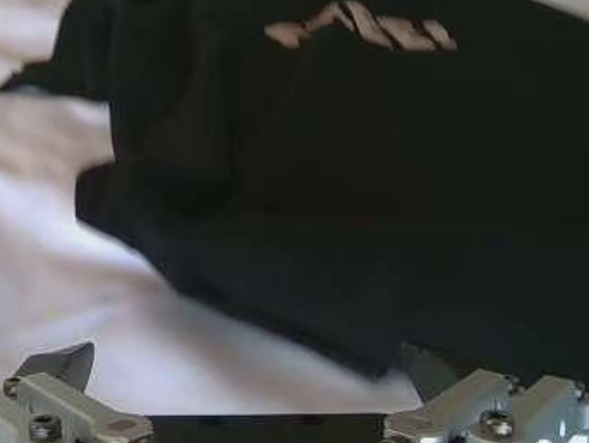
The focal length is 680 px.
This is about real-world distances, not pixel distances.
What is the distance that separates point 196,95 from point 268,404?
198 mm

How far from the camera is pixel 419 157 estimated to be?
370 mm

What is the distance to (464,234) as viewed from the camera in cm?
29.9

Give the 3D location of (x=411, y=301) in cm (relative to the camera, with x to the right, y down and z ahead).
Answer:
(4.4, 3.1, 27.1)

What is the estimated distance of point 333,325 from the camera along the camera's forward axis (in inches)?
10.54

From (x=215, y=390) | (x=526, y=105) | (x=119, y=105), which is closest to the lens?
(x=215, y=390)

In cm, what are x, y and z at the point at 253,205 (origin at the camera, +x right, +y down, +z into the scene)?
(-2.0, -0.8, 31.6)

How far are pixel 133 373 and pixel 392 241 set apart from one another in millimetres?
118

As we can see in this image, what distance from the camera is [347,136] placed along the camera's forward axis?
0.374 metres

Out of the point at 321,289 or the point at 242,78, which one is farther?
the point at 242,78

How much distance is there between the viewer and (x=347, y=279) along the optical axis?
0.895ft

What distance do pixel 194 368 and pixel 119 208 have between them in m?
0.077

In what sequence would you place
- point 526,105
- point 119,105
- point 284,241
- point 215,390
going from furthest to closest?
point 526,105, point 119,105, point 284,241, point 215,390

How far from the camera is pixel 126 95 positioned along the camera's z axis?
380mm

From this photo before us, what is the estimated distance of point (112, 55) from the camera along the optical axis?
40.4cm

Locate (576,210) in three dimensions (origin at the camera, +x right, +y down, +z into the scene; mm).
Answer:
(143, -6, 367)

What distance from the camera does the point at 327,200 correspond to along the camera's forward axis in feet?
1.076

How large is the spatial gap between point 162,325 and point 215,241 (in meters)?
0.041

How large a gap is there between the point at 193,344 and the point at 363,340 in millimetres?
66

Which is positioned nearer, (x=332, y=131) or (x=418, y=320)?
(x=418, y=320)

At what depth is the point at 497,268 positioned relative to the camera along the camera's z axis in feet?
0.943

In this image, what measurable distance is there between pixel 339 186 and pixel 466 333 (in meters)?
0.102

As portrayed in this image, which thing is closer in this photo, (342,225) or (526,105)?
(342,225)
